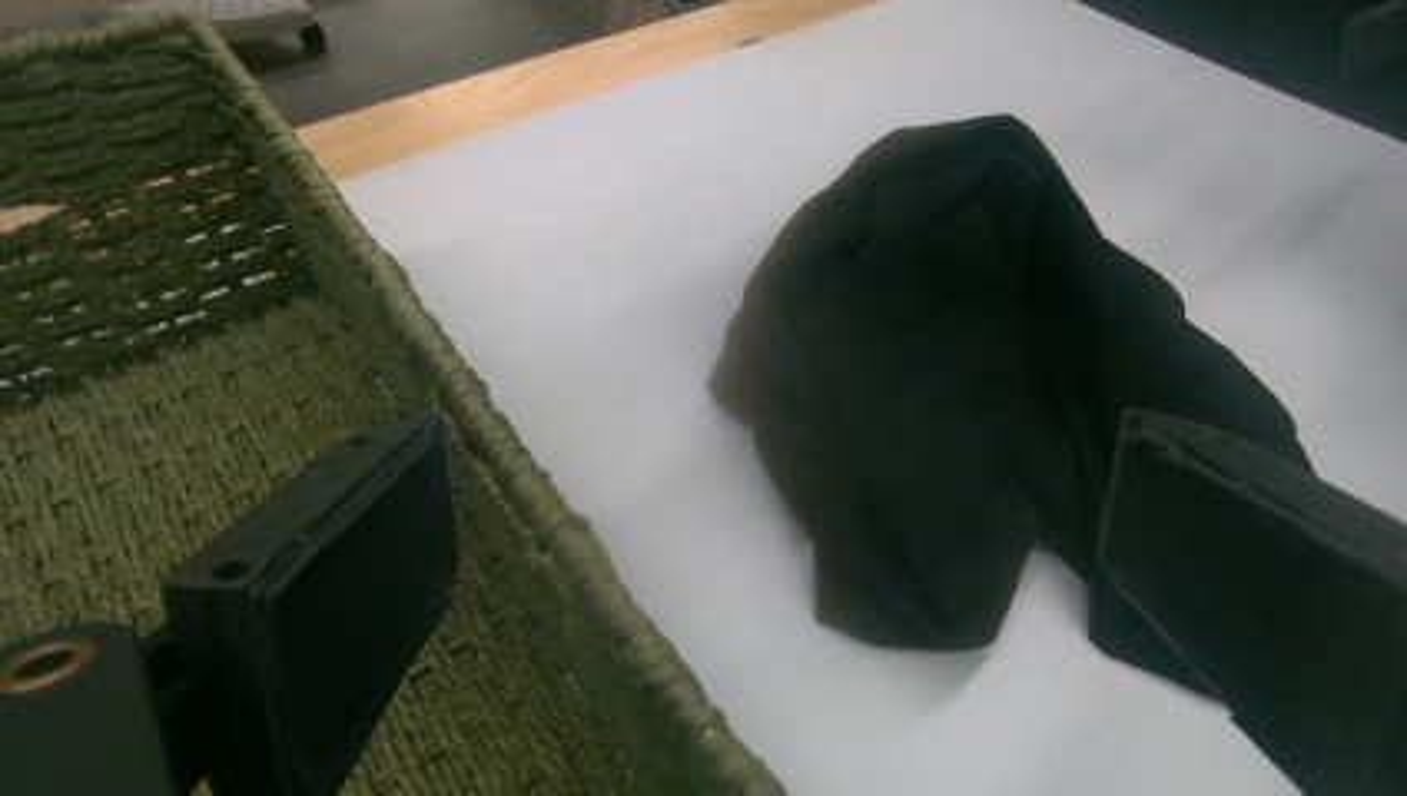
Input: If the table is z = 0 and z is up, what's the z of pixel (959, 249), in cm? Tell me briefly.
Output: It's 9.8 cm up.
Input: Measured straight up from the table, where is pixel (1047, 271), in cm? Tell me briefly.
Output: Its height is 9.0 cm.
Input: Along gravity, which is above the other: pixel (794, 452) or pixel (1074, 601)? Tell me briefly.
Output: It's pixel (794, 452).
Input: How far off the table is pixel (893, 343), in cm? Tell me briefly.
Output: Its height is 7.5 cm.
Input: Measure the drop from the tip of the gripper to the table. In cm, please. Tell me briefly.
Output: I'd estimate 14.1 cm.
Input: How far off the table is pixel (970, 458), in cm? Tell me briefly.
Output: Its height is 5.6 cm.
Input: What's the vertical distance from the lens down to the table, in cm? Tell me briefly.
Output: The camera is at 23.3 cm.
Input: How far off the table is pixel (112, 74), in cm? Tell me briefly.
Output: It's 10.8 cm up.
